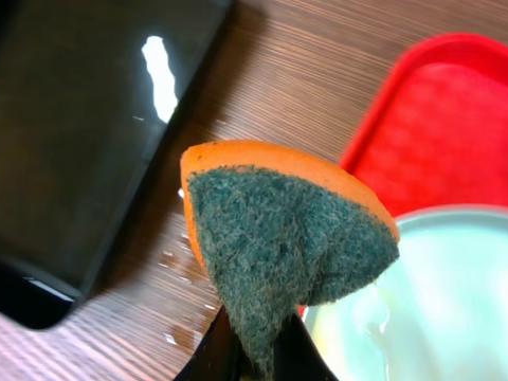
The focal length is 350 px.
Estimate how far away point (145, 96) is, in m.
0.248
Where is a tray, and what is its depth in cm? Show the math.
Location: (474, 130)
Endpoints: (452, 203), (493, 41)
Size in pixels = sqrt((493 - 452)^2 + (203 - 41)^2) = 167 px
Actual size ≈ 10.8 cm
Distance from the camera = focal length * actual size / size in pixels = 350 * 10.8 / 167 = 22.6 cm
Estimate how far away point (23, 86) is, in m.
0.258
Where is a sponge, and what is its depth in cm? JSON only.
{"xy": [293, 231], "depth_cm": 7.6}
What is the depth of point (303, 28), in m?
0.247
